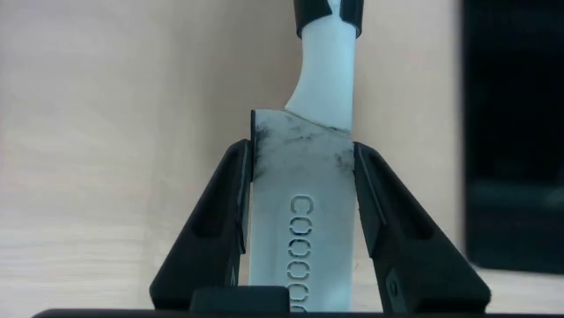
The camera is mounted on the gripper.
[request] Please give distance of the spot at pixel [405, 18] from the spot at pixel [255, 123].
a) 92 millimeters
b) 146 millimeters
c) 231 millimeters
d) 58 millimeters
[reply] b)
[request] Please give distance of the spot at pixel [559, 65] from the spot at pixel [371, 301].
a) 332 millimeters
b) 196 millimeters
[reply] b)
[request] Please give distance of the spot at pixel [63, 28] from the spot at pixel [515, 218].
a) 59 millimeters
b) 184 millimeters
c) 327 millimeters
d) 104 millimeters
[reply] c)
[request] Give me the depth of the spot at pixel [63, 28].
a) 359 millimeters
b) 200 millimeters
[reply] b)
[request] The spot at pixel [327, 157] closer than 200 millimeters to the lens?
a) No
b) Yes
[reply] b)
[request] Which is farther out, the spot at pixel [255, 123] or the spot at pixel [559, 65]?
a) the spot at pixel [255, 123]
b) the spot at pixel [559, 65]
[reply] b)
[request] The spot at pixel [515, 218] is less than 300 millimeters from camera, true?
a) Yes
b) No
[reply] a)
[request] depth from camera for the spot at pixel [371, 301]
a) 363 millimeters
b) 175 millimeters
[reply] b)
